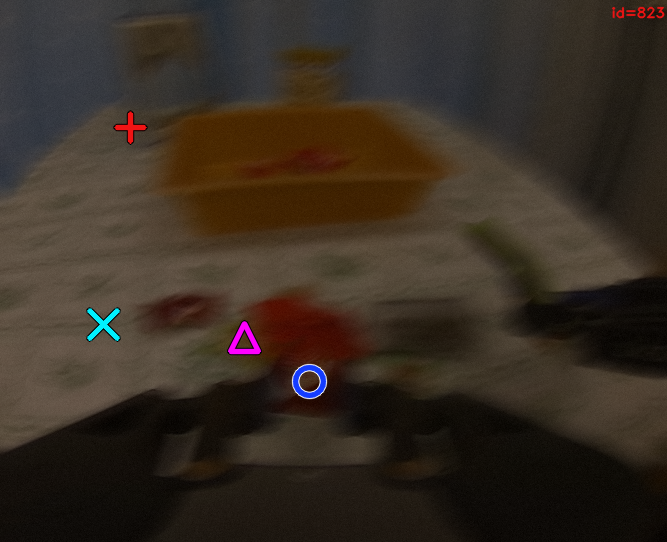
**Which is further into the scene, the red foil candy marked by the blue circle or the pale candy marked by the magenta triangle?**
pale candy

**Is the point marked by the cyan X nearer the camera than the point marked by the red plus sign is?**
Yes

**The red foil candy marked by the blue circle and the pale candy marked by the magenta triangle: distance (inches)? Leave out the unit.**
3.6

